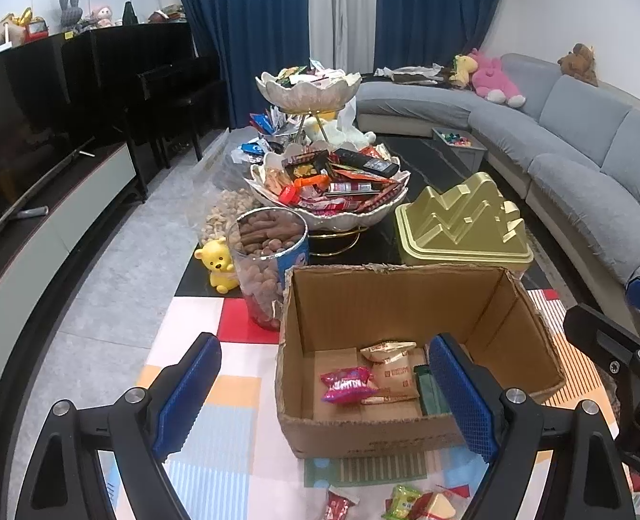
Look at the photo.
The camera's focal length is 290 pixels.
Which is closer to where the photo was taken from, the table located at [214, 472] or the surface at [243, 101]?

The table located at [214, 472] is closest.

Which of the surface at [191, 476] and the surface at [264, 386] is at the front, depth-wise?

The surface at [191, 476] is in front.

How far is it from the table located at [214, 472] over to the surface at [177, 385]?

I'd say 276 mm.

Say how far the surface at [243, 101] is from the surface at [264, 386].

Roughly 2509 mm in a straight line.

Please compare the surface at [177, 385] and the surface at [183, 28] and say which is nearer to the camera.

The nearer one is the surface at [177, 385].

Say which is more distant from the camera: the surface at [174, 46] or the surface at [296, 127].

The surface at [174, 46] is further away.

